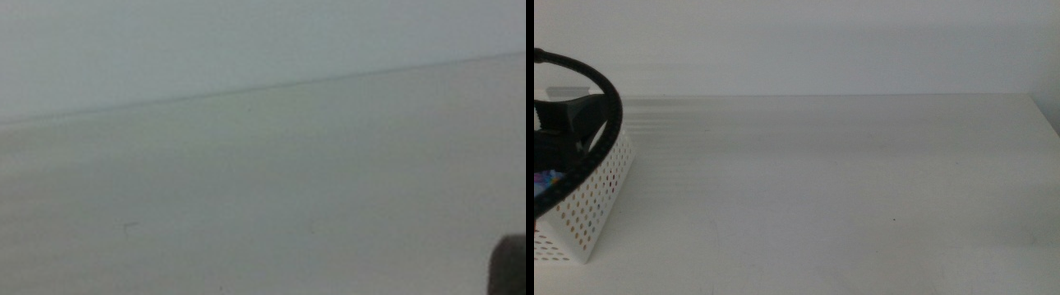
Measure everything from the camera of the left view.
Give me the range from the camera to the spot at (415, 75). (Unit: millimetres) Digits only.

696

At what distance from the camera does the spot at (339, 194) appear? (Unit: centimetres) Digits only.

59.4

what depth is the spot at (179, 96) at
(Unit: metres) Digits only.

0.637

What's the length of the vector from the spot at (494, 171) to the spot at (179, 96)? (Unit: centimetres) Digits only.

22.9

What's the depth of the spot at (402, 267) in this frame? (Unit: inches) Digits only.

21.5

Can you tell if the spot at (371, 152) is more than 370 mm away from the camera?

yes

